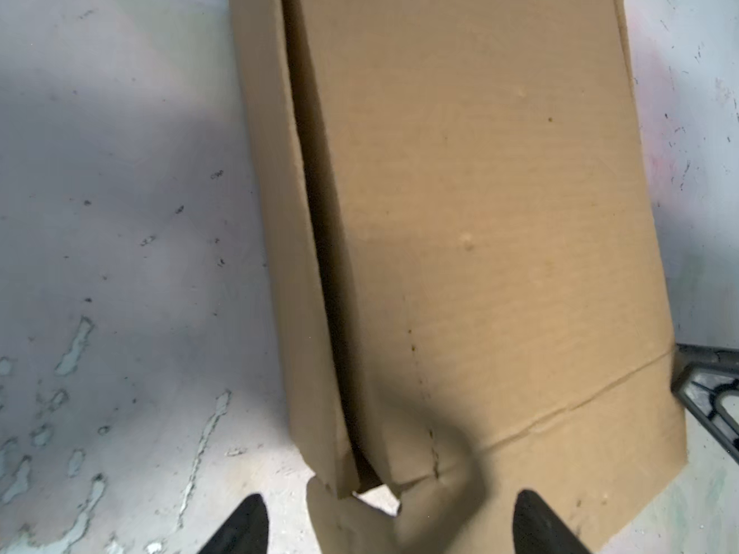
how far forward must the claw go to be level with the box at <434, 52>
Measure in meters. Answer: 0.064 m
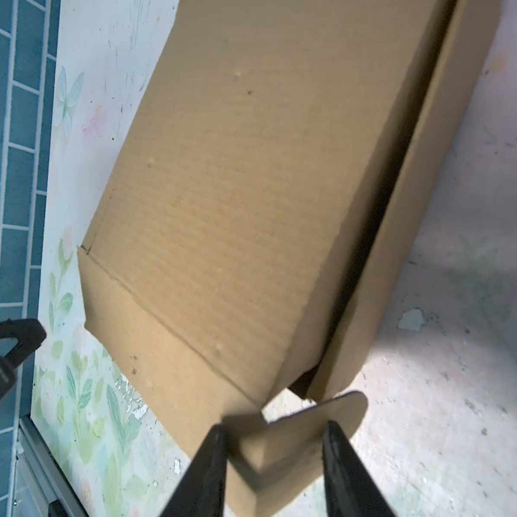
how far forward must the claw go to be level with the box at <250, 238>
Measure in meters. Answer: 0.031 m
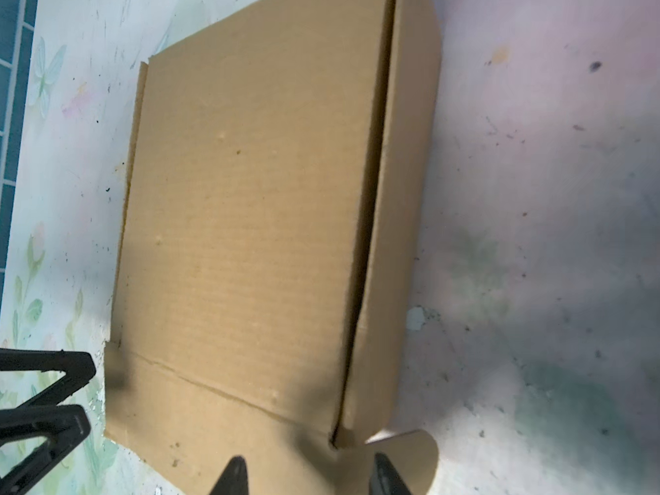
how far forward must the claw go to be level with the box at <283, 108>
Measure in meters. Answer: 0.074 m
